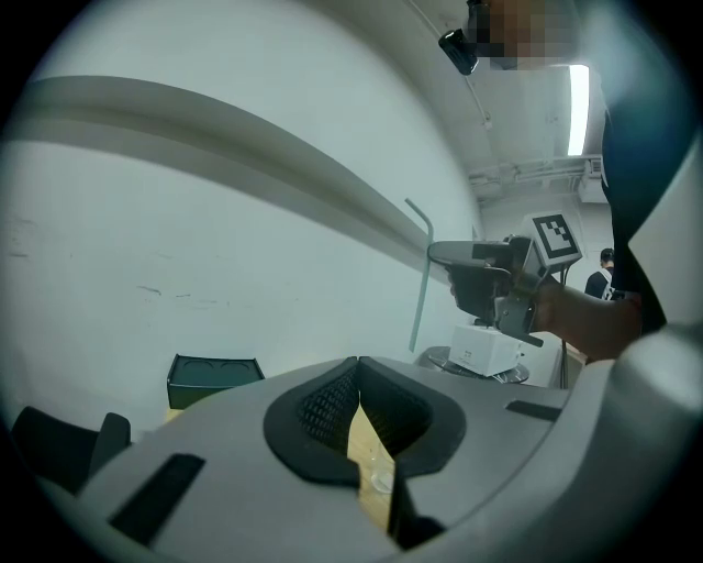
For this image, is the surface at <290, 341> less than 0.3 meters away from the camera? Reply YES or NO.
NO
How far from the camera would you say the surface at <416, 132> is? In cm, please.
83.0 centimeters
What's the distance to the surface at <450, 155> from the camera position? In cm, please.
132.3 centimeters
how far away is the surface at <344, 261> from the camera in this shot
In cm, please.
68.5 centimeters
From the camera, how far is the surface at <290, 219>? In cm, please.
52.6 centimeters
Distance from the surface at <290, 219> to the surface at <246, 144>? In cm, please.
28.5 centimeters
